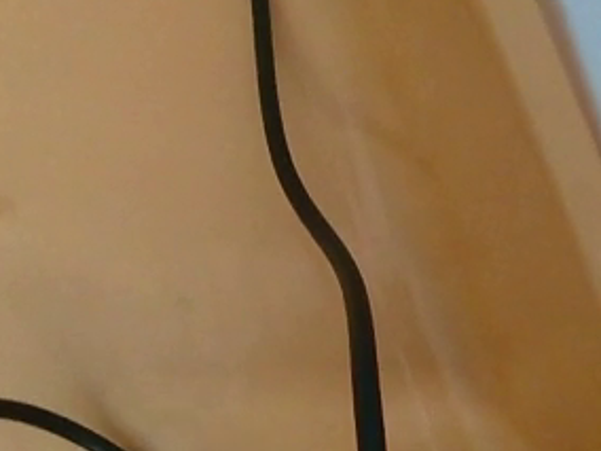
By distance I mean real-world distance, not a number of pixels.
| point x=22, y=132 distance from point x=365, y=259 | 65 mm |
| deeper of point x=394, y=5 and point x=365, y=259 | Point x=365, y=259 |
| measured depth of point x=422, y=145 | 135 mm |
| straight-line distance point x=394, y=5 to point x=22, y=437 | 96 mm |
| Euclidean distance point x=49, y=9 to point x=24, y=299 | 52 mm |
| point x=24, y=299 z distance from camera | 150 mm |
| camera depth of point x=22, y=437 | 146 mm |
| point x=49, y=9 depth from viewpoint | 157 mm |
